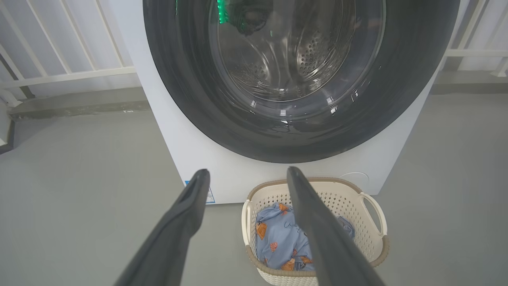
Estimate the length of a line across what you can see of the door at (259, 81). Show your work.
Actual size ≈ 45.3 cm
Opposite edges: (162, 81), (429, 81)
Size in the image = 429 - 162 = 267 px
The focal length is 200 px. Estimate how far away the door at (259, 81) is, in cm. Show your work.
Depth = focal length × actual size / size in the image = 200 × 45.3 / 267 = 33.9 cm
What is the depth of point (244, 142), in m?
0.413
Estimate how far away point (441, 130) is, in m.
0.843
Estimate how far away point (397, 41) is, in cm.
31.1
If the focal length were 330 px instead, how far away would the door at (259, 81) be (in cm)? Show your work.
Depth = focal length × actual size / size in the image = 330 × 45.3 / 267 = 56.0 cm
